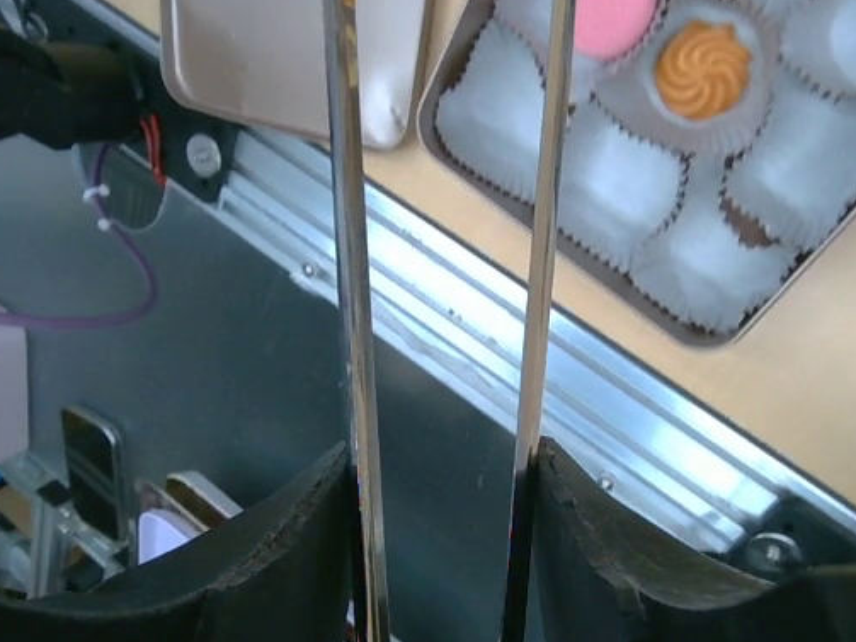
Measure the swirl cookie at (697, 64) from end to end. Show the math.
Real size ≈ 4.0 cm
Endpoints: (673, 40), (736, 103)
Apparent size = √((736 − 673)² + (103 − 40)²) = 89 px
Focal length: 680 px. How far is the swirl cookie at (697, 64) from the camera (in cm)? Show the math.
Distance from the camera = focal length × real size ÷ apparent size = 680 × 4.0 ÷ 89 = 30.6 cm
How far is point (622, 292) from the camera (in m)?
0.323
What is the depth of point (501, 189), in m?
0.342
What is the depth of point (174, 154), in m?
0.473
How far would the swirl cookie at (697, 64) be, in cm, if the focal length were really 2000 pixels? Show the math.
Distance from the camera = focal length × real size ÷ apparent size = 2000 × 4.0 ÷ 89 = 89.9 cm
